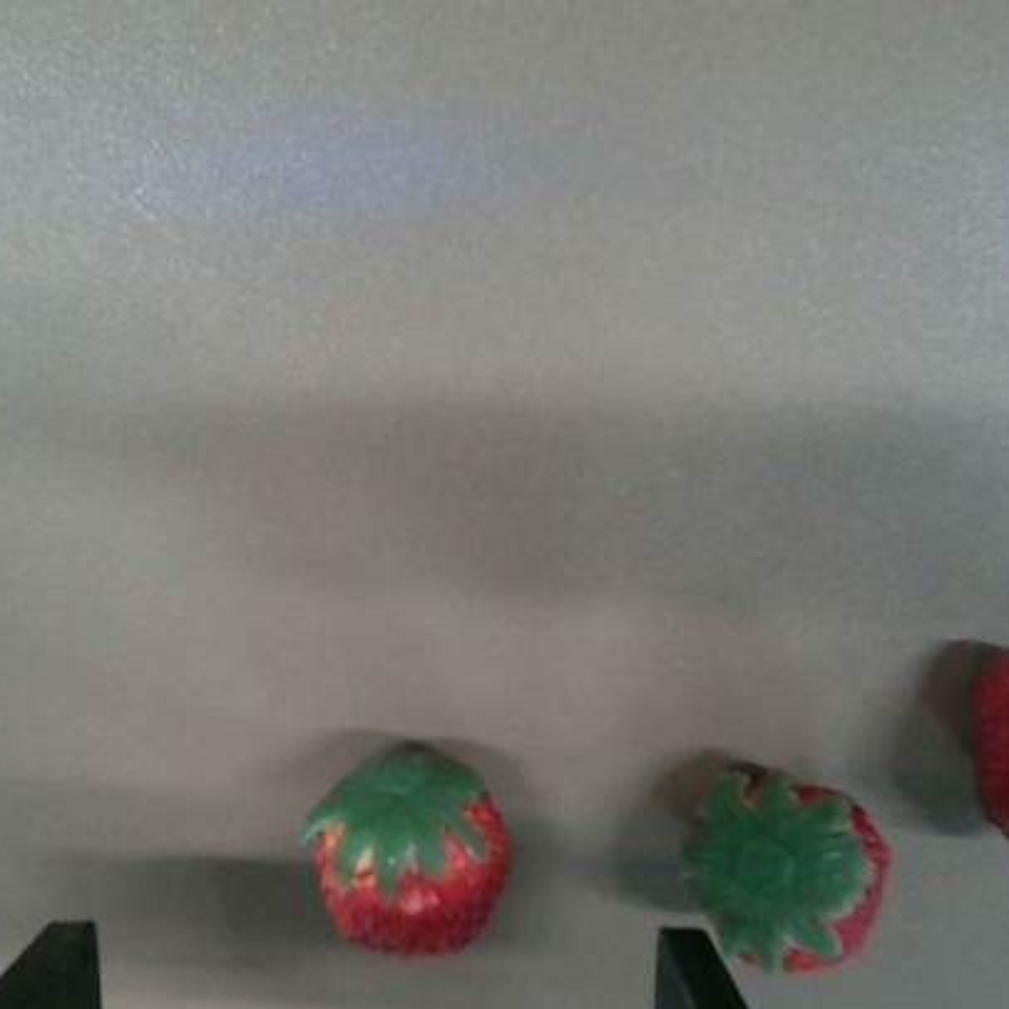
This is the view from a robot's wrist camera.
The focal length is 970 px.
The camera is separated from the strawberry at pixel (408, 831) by 14.6 centimetres.
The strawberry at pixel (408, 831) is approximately 3.0 centimetres in width.
